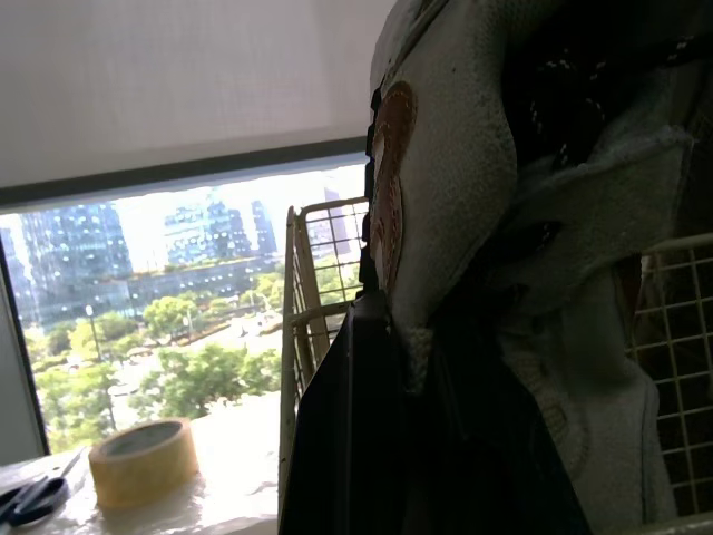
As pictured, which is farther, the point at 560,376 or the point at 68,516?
the point at 68,516

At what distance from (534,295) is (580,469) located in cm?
3.4

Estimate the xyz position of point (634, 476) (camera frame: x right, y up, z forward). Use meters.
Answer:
(0.052, -0.038, 0.081)

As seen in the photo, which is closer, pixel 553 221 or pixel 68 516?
pixel 553 221

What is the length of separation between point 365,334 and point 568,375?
4.3cm

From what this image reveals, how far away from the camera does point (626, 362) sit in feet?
0.274

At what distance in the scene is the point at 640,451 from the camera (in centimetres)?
8.2

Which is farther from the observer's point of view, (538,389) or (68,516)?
(68,516)

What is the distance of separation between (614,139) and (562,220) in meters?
0.015

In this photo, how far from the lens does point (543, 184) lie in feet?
0.226

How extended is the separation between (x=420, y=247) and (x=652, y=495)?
6.4cm

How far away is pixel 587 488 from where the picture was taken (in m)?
0.079

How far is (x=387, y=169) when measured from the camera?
0.271 feet

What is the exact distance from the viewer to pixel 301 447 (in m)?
0.062

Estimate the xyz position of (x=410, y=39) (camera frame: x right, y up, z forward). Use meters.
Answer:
(0.010, 0.043, 0.082)

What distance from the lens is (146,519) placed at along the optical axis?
0.430 m

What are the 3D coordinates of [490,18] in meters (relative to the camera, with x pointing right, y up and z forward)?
(0.020, 0.038, 0.065)

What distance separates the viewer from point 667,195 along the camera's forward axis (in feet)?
0.232

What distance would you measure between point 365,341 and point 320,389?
1.0 centimetres

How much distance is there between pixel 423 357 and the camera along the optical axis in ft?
0.233
